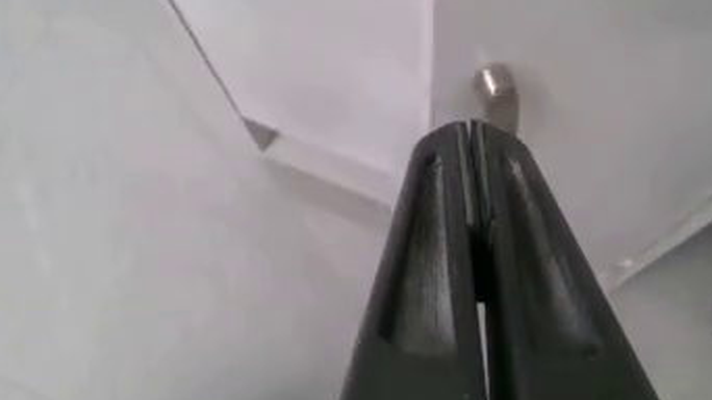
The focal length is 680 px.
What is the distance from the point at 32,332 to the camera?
1068mm

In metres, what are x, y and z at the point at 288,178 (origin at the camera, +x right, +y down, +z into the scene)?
(-0.099, -0.033, 1.034)

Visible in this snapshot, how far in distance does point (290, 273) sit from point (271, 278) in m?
0.030

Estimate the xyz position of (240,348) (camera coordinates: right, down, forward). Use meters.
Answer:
(-0.164, 0.214, 1.009)

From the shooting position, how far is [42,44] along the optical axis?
1.148 metres

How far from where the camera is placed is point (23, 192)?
3.591ft

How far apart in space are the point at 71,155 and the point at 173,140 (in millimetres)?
160

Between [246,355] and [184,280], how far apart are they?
0.148m

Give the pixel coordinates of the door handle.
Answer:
(492, 90)

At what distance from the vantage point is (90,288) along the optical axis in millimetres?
1069

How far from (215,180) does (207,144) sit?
0.189 feet

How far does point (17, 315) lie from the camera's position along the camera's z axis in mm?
1078

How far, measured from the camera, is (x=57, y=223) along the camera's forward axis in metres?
1.084

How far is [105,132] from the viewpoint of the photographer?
108.8 centimetres

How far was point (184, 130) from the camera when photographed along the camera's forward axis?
1070 mm
